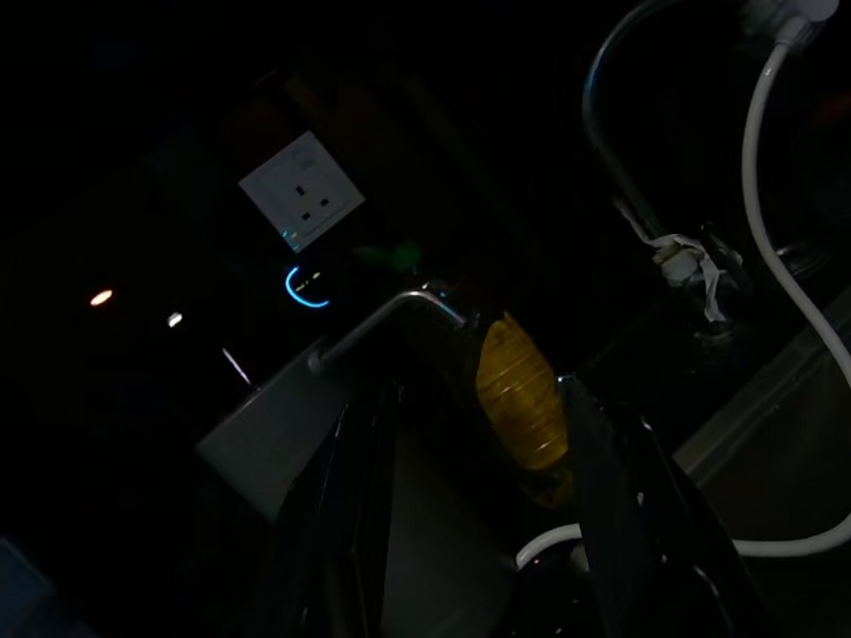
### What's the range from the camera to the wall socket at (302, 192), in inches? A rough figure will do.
19 inches

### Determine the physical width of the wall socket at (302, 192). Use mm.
81 millimetres

